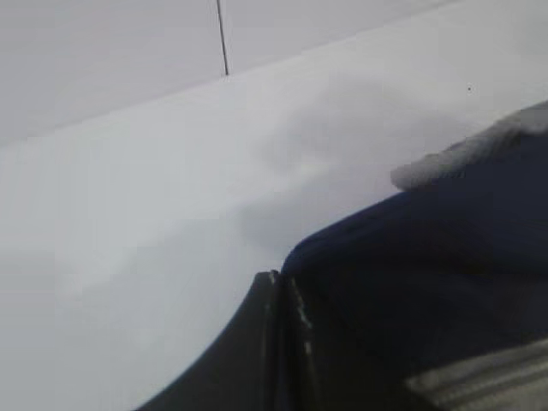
(1) How far from the camera would you say the surface at (x=362, y=360) is?
A) 0.239m B) 0.134m C) 0.075m
Solution: C
(2) Guess how far the surface at (x=453, y=69) is from the lens.
A) 0.141m B) 0.458m C) 0.254m
Solution: B
(3) How far apart, point to point, are the surface at (x=315, y=347) and the surface at (x=15, y=115)?
A) 0.782m B) 0.366m
Solution: B
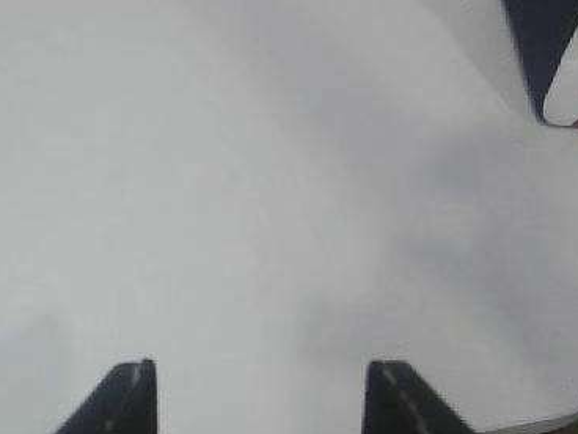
(4) How far from the camera would you say the surface at (x=360, y=8) is?
A) 0.101m B) 0.201m C) 0.791m D) 0.398m
Solution: D
(5) Guess how far the surface at (x=51, y=332) is from the lens.
A) 0.275m B) 0.392m C) 0.559m D) 0.193m
Solution: A
(6) How far apart, point to point, are the surface at (x=51, y=332) and the surface at (x=179, y=203)?
A) 0.335m B) 0.074m C) 0.157m
Solution: B
